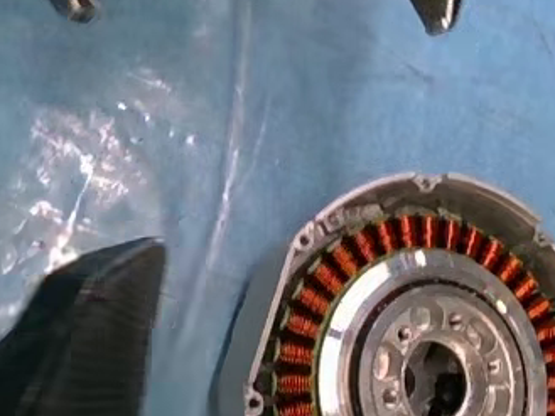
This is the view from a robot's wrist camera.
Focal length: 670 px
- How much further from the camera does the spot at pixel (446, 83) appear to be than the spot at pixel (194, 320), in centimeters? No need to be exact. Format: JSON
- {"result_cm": 4}
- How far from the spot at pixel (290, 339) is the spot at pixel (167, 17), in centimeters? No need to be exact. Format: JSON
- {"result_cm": 9}
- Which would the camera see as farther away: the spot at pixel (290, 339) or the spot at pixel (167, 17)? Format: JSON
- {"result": "spot at pixel (167, 17)"}
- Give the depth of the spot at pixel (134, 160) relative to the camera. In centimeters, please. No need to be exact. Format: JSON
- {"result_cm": 15}
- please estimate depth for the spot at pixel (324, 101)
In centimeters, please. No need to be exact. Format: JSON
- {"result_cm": 18}
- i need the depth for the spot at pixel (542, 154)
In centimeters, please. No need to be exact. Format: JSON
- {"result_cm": 20}
